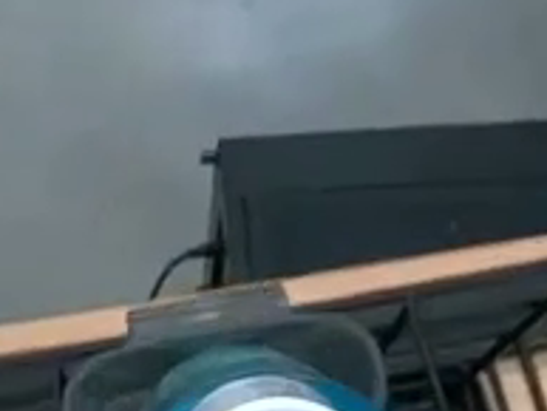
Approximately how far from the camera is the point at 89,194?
4.045 ft

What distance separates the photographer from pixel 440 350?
0.851 ft

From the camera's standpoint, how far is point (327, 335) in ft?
0.59

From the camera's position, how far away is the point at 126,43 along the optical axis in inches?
53.10

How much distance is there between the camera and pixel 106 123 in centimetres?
128.6

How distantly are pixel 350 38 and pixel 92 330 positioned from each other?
3.870 ft

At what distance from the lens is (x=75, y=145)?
126.4cm

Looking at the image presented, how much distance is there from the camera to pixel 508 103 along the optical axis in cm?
137.5

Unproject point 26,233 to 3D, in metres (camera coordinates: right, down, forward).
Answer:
(-0.329, 0.038, 1.197)

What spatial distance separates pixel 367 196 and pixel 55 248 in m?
0.54

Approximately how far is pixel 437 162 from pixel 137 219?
1.715ft

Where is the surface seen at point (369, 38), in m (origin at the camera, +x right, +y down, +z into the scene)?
(0.136, -0.240, 1.400)

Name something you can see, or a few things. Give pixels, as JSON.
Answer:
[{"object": "caddy", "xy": [511, 403]}]

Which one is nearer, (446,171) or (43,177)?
(446,171)

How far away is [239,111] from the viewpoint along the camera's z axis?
1.32 metres

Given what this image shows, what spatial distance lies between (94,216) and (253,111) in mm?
273
